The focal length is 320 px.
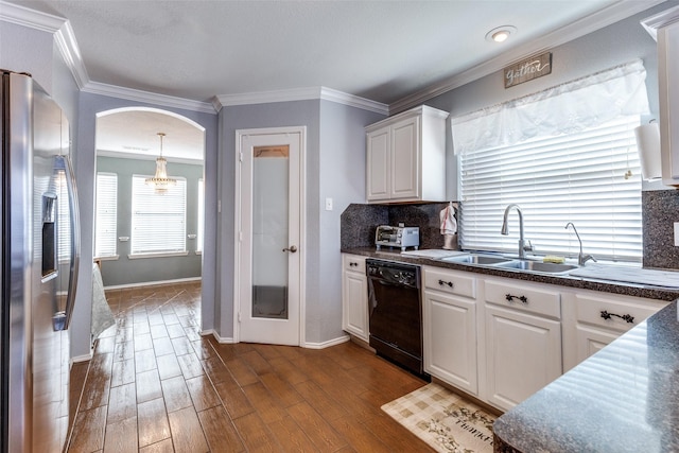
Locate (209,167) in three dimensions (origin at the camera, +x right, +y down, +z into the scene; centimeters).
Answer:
(-135, -62, 330)

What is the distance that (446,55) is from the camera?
238cm

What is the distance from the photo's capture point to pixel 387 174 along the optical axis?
299 centimetres

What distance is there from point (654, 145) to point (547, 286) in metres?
0.90

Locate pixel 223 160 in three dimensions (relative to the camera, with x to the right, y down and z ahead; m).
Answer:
(-1.14, -0.65, 3.11)

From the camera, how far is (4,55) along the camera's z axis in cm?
178

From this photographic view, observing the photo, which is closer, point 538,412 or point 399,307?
point 538,412

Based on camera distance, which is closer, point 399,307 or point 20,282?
point 20,282

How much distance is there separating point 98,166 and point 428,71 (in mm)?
5484

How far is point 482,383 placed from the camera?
190 centimetres

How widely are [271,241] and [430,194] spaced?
5.07ft

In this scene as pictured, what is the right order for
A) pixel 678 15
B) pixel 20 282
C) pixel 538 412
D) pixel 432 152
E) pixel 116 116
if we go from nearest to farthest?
pixel 538 412, pixel 20 282, pixel 678 15, pixel 432 152, pixel 116 116

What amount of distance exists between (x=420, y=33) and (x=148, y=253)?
18.6ft

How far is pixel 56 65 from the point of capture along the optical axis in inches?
79.7

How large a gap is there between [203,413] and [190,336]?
4.73 feet

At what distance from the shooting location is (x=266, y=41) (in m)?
2.19

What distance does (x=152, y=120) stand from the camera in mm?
3861

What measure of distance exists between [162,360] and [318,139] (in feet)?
7.71

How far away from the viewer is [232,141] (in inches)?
121

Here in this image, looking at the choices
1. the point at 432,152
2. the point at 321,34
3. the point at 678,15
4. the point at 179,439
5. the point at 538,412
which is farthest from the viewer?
the point at 432,152

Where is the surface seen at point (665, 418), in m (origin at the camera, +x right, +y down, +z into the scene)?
(0.45, 0.27, 0.44)

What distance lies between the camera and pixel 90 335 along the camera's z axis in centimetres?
274

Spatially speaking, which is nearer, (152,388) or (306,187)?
(152,388)
